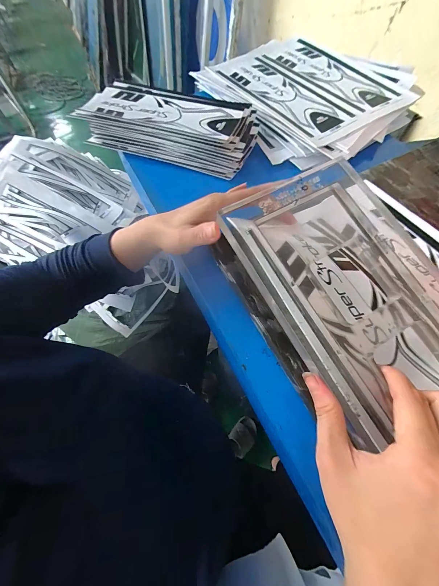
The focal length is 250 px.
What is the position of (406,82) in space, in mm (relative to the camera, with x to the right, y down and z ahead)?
(345, -389, 466)

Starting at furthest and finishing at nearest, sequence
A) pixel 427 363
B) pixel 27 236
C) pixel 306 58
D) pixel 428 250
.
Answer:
pixel 27 236
pixel 306 58
pixel 428 250
pixel 427 363

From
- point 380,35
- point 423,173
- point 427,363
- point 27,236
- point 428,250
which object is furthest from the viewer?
point 380,35

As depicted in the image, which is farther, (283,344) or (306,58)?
(306,58)

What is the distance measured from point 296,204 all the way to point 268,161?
0.22 metres

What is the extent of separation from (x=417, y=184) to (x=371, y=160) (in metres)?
0.12

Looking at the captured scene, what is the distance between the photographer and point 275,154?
16.32 inches

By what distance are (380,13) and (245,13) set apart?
79.5 cm

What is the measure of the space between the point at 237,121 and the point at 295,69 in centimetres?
22.9

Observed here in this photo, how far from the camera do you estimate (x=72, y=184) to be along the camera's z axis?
674 mm

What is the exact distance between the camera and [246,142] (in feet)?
1.33

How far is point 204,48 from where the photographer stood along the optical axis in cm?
189.6

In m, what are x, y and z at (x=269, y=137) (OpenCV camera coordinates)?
(0.084, -0.262, 0.425)

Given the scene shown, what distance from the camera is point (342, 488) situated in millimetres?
162

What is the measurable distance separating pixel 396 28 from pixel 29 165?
1203 millimetres

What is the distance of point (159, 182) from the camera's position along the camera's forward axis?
48.3 cm

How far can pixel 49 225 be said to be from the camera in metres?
0.62

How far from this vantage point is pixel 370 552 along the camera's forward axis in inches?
5.77

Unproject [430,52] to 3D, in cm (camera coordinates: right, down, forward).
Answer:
(62.9, -71.8, 75.2)

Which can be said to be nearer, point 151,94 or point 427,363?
point 427,363

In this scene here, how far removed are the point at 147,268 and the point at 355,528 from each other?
0.76 m

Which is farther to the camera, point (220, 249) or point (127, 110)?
point (127, 110)

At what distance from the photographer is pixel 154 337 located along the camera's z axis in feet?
2.88
